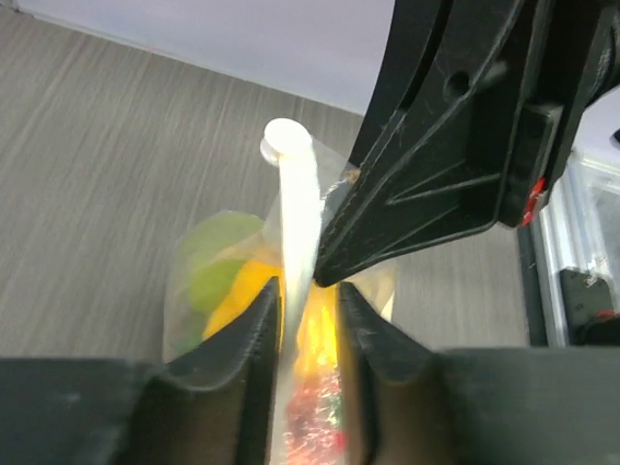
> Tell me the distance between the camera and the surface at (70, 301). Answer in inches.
14.4 inches.
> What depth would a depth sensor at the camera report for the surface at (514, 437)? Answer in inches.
1.2 inches.
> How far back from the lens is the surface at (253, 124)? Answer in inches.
19.8 inches.
